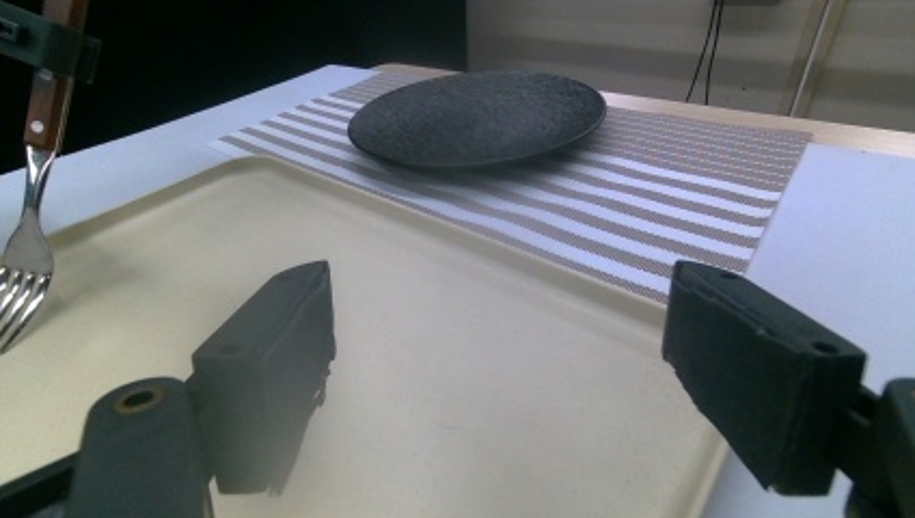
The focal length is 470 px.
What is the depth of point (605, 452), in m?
0.159
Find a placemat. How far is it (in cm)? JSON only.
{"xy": [648, 195], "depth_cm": 29.3}
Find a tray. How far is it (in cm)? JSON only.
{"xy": [432, 324], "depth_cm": 21.7}
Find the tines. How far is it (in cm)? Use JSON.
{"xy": [22, 283], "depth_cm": 25.2}
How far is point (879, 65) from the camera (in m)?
1.113
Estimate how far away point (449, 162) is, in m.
0.324
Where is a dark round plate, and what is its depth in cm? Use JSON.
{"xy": [475, 117], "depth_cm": 40.7}
